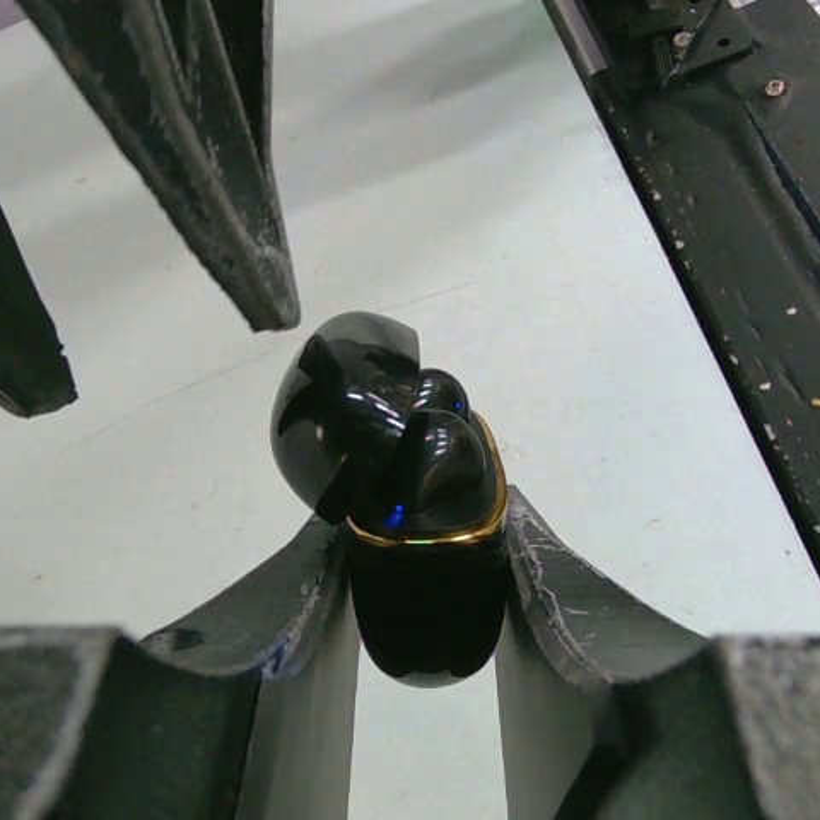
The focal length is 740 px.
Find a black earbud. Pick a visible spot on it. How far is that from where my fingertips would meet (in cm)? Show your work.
Where the fingertips would meet: at (434, 505), depth ≈ 14.9 cm
Black earbud: at (385, 448), depth ≈ 9.6 cm
Ahead = object depth - fingertip depth = 9.6 - 14.9 = -5.3 cm
Right of the fingertips ≈ -0.6 cm
Down from the fingertips ≈ -1.4 cm
Total distance = sqrt(ahead^2 + right^2 + down^2) = sqrt((-5.3)^2 + (-0.6)^2 + (-1.4)^2) = 5.5 cm
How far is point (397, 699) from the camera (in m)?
0.294
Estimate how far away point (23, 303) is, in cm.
12.7
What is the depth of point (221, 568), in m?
0.342
